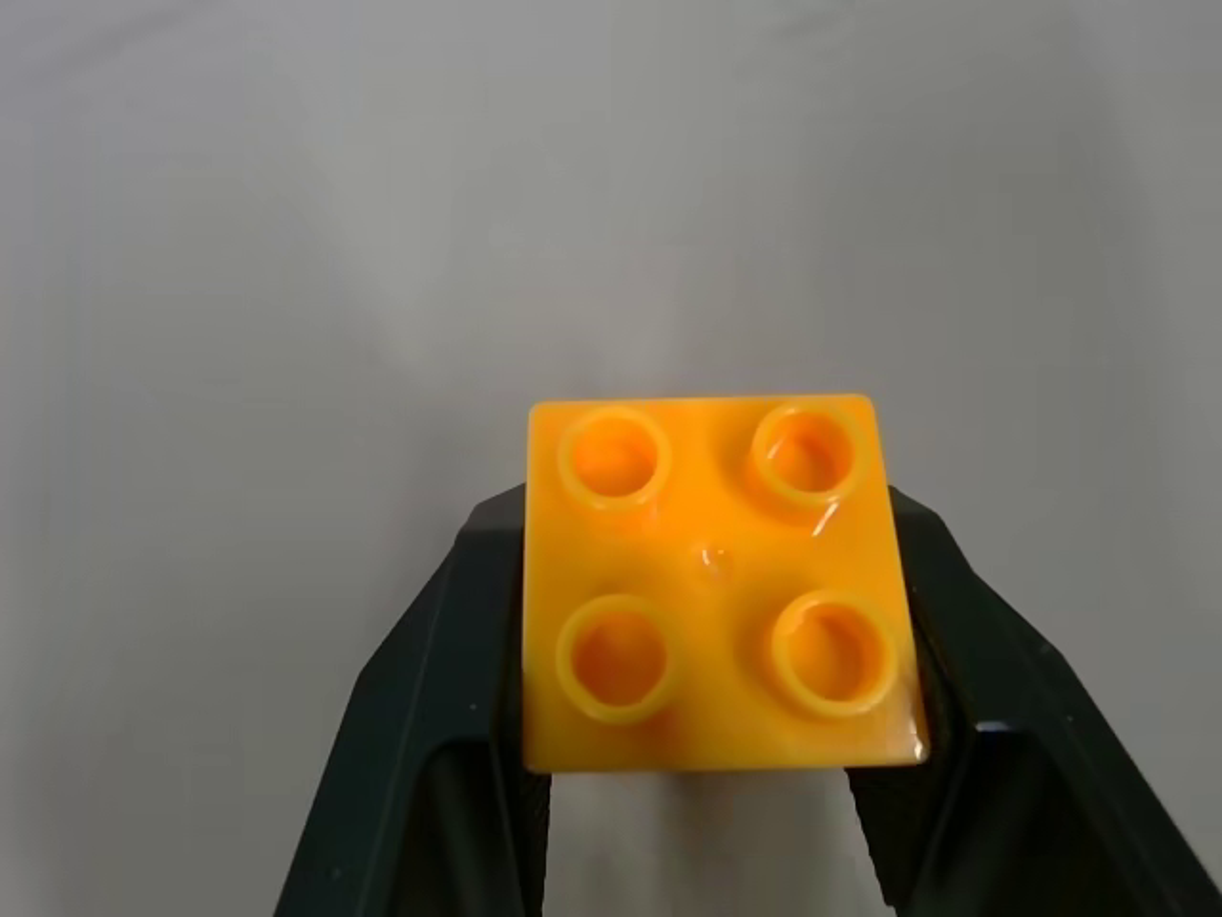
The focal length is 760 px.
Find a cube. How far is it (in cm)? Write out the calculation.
Location: (711, 583)
Edges: (525, 586), (903, 581)
Size in the image = √((903 - 525)² + (586 - 581)²) = 378 px
Physical size ≈ 3.4 cm
Depth = focal length × physical size / size in the image = 760 × 3.4 / 378 = 6.8 cm
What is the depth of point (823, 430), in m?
0.073
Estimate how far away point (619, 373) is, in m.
0.127
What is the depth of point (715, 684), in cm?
6.4
